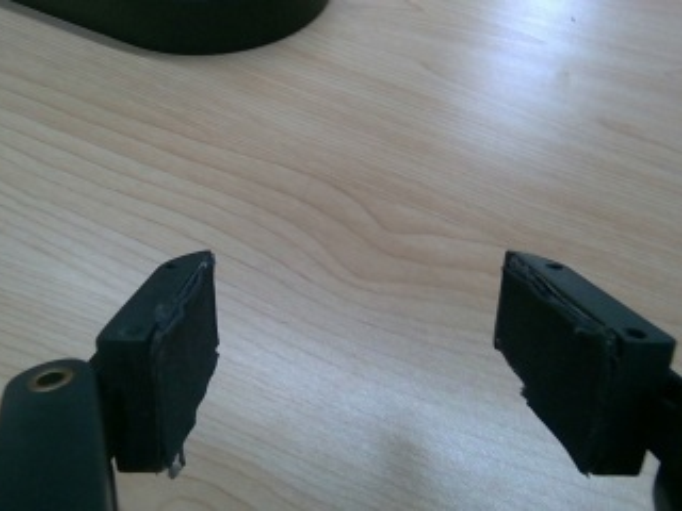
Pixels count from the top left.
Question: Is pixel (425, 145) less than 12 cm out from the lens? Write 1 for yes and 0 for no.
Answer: 0

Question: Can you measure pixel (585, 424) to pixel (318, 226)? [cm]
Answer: 12.6 cm

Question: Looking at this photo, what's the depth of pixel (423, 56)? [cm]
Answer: 25.0 cm

